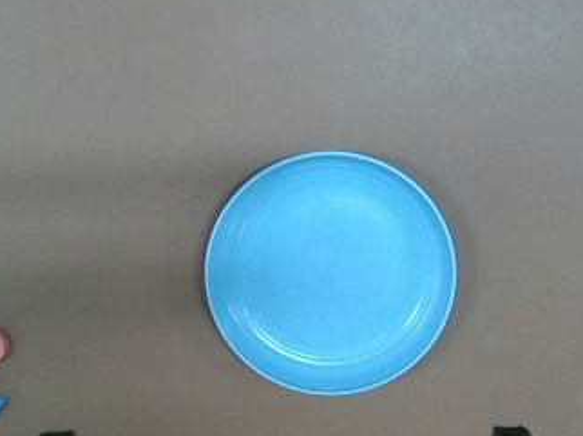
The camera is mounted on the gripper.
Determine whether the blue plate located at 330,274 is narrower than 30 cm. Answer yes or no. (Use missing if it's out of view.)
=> Yes.
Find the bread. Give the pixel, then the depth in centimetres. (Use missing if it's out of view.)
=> missing
